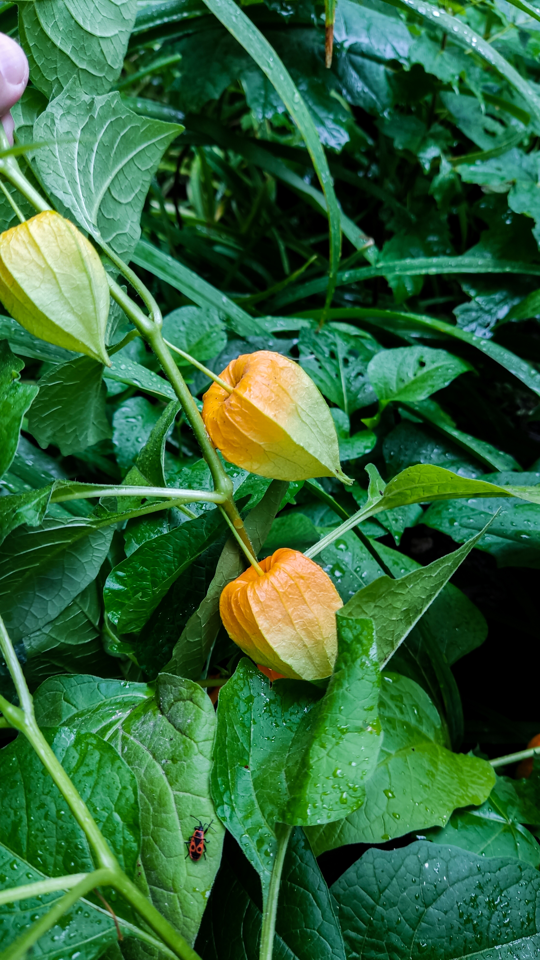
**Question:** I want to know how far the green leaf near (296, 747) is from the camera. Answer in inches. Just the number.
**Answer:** 8.1

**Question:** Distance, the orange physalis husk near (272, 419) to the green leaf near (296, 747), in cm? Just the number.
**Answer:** 8.9

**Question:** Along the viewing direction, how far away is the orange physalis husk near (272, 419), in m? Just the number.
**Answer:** 0.201

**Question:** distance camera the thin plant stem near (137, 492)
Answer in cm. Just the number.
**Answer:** 21.3

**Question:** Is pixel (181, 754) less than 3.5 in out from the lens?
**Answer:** No

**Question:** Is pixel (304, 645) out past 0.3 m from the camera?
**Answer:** No

